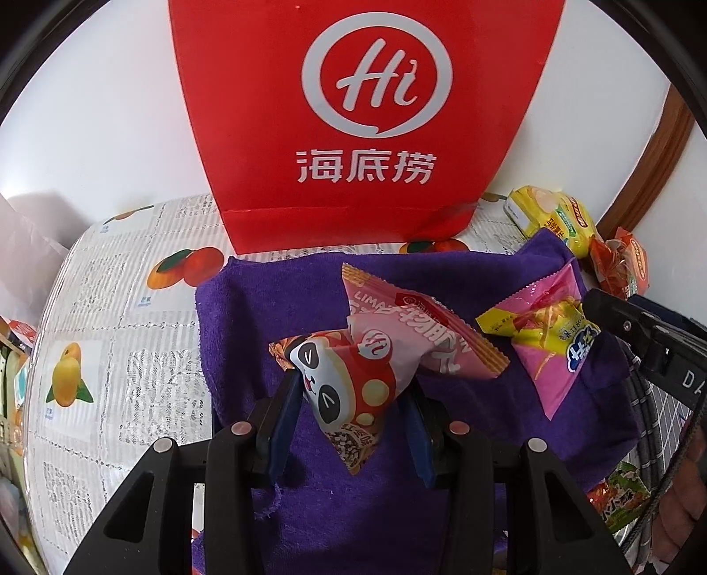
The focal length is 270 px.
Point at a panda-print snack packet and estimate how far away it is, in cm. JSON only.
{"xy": [354, 370], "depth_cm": 8.7}
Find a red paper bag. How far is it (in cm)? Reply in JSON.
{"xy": [364, 120], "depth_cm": 13.3}
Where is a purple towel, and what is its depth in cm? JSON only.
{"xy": [374, 522], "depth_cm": 12.4}
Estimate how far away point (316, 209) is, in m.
0.20
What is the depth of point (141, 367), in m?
0.17
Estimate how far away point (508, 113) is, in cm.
12.4
